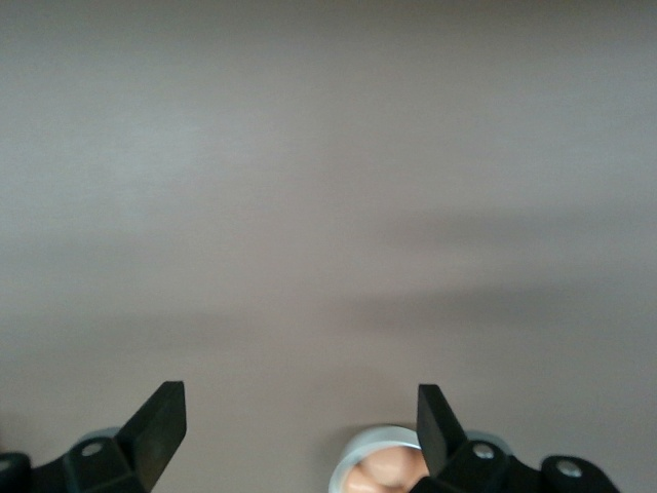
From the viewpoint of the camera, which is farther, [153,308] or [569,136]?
[153,308]

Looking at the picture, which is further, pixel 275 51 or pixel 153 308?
pixel 153 308

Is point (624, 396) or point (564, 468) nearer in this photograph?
point (564, 468)

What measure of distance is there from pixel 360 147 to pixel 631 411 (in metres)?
0.380

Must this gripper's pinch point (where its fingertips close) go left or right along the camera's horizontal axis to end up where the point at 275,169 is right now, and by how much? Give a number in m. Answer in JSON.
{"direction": "left", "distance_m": 0.041}

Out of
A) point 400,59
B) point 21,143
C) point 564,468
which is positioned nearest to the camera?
point 564,468

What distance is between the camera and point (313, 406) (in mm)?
409

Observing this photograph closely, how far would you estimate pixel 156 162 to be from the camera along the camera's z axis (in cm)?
37.3

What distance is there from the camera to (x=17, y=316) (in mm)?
405

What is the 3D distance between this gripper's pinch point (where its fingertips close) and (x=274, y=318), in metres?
0.236

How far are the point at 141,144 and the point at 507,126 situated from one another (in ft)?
1.111

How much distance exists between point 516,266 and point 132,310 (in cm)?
38.1

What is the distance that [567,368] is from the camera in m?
0.393

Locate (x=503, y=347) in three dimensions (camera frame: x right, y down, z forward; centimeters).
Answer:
(17.1, 9.9, 39.2)

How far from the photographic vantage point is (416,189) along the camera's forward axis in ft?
1.212

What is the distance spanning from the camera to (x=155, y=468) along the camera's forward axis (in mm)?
124

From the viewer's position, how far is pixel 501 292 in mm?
383

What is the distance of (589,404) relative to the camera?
0.399 meters

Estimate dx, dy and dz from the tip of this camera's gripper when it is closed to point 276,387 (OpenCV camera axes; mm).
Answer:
(-45, 84, 244)

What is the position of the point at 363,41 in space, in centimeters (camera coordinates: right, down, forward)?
(2.9, -18.3, 35.0)

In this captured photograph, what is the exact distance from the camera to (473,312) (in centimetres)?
38.7

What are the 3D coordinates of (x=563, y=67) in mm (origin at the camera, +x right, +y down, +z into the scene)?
(205, -160, 347)

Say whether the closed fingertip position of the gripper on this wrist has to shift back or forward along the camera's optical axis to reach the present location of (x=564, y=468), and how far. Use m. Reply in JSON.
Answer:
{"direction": "back", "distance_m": 0.068}

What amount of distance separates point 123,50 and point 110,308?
0.809ft

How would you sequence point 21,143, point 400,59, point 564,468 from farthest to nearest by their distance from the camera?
point 21,143 > point 400,59 > point 564,468

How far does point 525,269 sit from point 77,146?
17.40 inches

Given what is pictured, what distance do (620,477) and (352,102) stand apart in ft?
1.534
